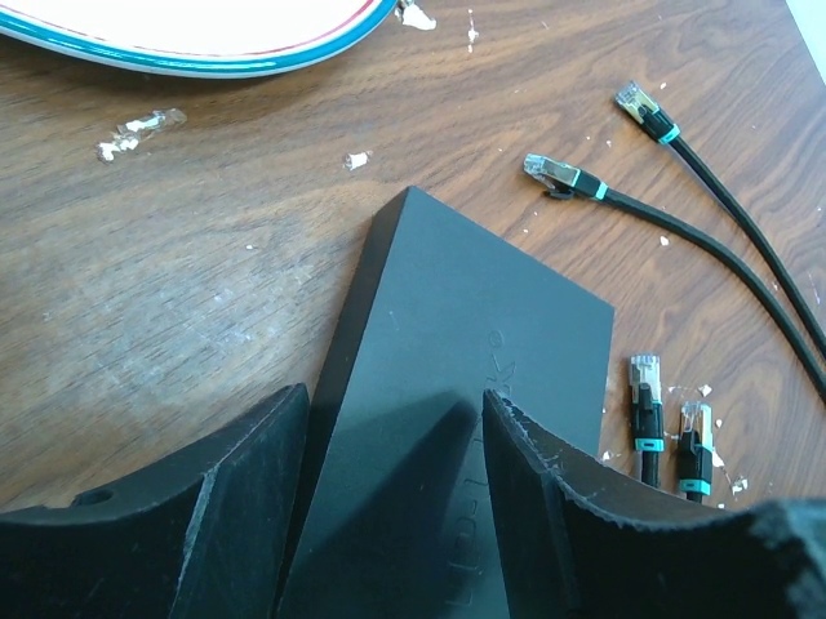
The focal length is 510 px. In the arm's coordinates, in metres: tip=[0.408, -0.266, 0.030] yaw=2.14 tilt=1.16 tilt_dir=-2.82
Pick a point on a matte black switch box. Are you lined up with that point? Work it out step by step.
Matte black switch box: at (452, 315)
Where the gripper would land if lowered vertically: (393, 396)
Error right in the image: about 0.016 m
Error up in the image: about 0.025 m
Image right, in the arm's axes = (cos(yaw), sin(yaw)) = (cos(2.14), sin(2.14)) = (-0.539, 0.842)
Image up, in the arm's axes = (-sin(yaw), cos(yaw)) = (-0.842, -0.539)
Move = error right * image right + error up * image up = 0.016 * (-0.539, 0.842) + 0.025 * (-0.842, -0.539) = (-0.030, 0.000) m
Goal = tip + move = (0.408, -0.266) + (-0.030, 0.000) = (0.378, -0.266) m
Distance to move = sqrt((-0.030)^2 + 0.000^2) = 0.030 m
Lined up (within 0.02 m)? 0.030 >= 0.02, so no
